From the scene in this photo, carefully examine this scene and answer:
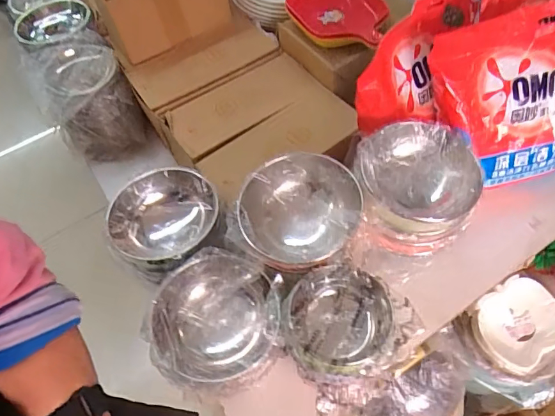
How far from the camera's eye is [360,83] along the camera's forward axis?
0.610 m

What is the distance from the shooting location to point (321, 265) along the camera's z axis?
1.798 ft

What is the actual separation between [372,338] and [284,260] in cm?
14.1

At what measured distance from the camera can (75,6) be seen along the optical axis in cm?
99.3

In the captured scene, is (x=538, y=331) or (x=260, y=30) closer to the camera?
(x=538, y=331)

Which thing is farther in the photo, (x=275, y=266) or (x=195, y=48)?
(x=195, y=48)

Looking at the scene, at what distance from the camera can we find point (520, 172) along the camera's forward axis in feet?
2.352

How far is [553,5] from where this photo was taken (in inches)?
23.92

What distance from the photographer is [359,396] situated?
0.549m

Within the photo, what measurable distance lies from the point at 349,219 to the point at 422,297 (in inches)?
8.94

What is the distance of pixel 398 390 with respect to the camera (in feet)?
2.352

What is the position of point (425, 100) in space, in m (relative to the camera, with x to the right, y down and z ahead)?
(0.244, -0.178, 0.725)

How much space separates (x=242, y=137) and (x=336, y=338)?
392mm

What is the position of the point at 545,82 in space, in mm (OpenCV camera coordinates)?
(402, -189, 651)

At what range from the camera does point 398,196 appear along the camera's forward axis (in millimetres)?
649

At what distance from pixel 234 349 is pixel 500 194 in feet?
1.742

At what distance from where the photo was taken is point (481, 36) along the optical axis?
603 mm

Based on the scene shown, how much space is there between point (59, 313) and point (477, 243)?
605 mm

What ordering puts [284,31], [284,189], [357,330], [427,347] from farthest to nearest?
[284,31]
[427,347]
[284,189]
[357,330]

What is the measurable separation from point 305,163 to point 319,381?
0.289m

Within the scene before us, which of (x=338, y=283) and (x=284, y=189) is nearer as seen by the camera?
(x=338, y=283)

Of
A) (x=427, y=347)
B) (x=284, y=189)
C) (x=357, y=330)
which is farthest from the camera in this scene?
(x=427, y=347)

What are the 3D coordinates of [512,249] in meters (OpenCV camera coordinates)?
(0.384, 0.068, 0.711)
